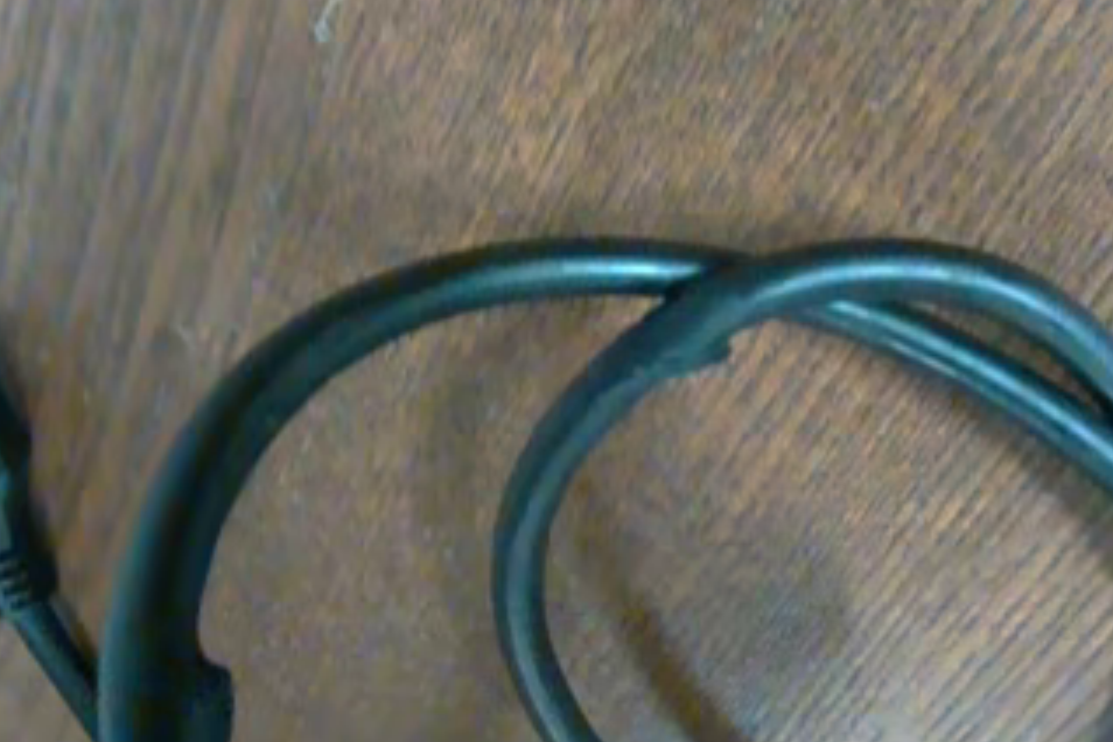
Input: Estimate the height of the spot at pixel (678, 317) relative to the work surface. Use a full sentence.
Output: The spot at pixel (678, 317) is 16 mm above the work surface.
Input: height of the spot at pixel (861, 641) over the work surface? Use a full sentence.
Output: Relative to the work surface, the height of the spot at pixel (861, 641) is 0 mm.
